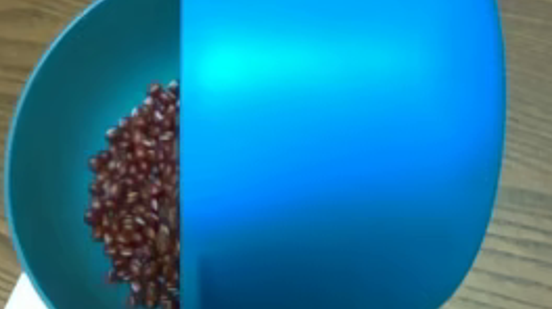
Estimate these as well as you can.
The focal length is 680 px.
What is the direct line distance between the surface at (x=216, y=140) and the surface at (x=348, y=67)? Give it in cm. 2.1 centimetres
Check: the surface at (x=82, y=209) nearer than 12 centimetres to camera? No
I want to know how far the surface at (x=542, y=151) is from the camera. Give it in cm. 36.2 centimetres
